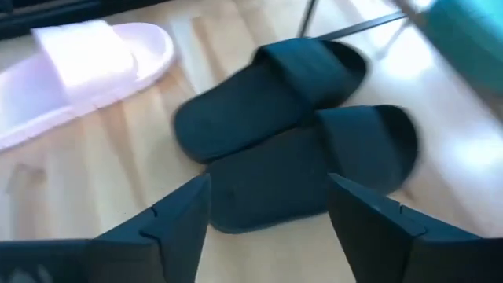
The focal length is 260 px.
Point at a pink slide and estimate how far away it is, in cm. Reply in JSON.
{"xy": [98, 61], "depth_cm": 26.4}
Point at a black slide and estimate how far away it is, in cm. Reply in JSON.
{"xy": [302, 75], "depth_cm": 27.3}
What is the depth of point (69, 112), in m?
0.276
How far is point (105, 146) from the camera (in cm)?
28.2
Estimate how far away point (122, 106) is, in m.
0.303
